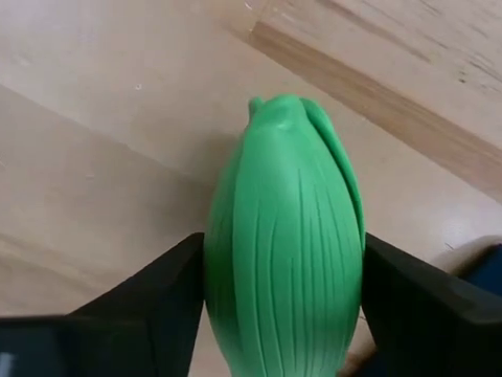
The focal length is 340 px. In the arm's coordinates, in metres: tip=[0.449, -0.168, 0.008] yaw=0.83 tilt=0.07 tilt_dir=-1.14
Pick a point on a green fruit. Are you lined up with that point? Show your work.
Green fruit: at (286, 251)
Where the gripper would land: (283, 247)
Error right in the image ~ -0.002 m
Error up in the image ~ 0.016 m
Image right, in the arm's axes = (cos(yaw), sin(yaw)) = (cos(0.83), sin(0.83)) = (0.675, 0.738)
Image up, in the arm's axes = (-sin(yaw), cos(yaw)) = (-0.738, 0.675)
Move = error right * image right + error up * image up = -0.002 * (0.675, 0.738) + 0.016 * (-0.738, 0.675) = (-0.013, 0.009) m
New position = tip + move = (0.449, -0.168) + (-0.013, 0.009) = (0.436, -0.159) m
Length of the move = sqrt((-0.013)**2 + 0.009**2) = 0.016 m
Lined up (within 0.02 m)? 0.016 < 0.02, so yes
